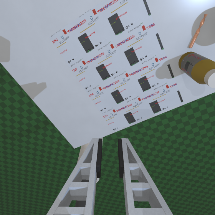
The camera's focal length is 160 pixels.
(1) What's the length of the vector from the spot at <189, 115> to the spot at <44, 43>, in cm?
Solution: 142 cm
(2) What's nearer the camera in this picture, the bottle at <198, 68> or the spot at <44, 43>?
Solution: The bottle at <198, 68>
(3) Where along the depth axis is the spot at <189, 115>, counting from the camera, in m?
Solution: 1.44 m
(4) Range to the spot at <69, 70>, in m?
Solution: 0.39 m
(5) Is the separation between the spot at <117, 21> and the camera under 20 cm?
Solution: No
